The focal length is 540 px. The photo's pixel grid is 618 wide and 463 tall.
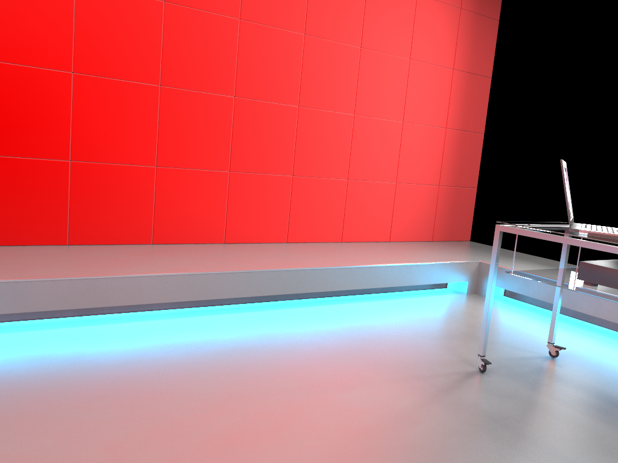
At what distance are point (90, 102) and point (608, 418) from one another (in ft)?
9.94

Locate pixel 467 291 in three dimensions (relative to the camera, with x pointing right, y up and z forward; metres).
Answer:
(1.16, -0.44, 3.93)

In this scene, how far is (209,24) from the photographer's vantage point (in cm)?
341

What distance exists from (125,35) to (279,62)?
3.40ft

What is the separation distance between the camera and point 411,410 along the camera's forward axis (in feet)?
6.50

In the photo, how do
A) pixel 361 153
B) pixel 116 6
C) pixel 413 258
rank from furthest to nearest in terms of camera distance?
pixel 361 153, pixel 413 258, pixel 116 6

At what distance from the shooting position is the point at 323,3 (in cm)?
382

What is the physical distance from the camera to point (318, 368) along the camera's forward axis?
2.31 metres

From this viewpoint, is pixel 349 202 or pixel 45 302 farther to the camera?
pixel 349 202

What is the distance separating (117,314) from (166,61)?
5.17 ft

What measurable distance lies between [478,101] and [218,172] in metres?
2.56

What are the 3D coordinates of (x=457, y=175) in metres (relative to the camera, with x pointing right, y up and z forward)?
(1.33, 0.50, 4.81)

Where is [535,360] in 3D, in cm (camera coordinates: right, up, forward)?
(112, -64, 265)

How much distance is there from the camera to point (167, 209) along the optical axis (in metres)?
3.46

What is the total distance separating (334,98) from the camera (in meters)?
3.99

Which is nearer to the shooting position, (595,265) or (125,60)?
(595,265)

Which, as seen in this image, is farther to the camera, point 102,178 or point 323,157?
point 323,157

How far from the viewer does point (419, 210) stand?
4640mm

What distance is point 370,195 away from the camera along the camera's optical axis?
4.33m

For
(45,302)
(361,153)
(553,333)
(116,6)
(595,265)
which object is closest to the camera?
(595,265)

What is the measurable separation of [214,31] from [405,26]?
5.34ft

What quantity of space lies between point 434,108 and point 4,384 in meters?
3.75

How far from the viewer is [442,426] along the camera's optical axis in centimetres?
188
